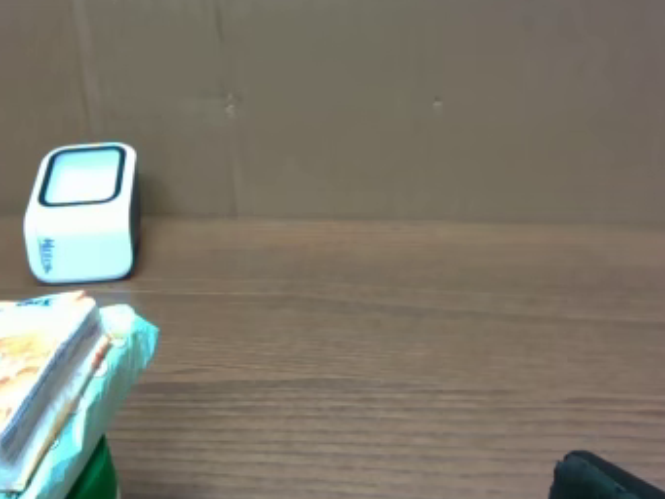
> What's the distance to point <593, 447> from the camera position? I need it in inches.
14.1 inches
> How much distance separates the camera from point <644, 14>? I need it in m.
0.536 metres
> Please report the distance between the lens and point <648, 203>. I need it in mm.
606 millimetres
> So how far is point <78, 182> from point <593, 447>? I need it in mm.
435 millimetres
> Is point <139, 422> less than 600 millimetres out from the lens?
Yes
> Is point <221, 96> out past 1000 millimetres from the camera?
No
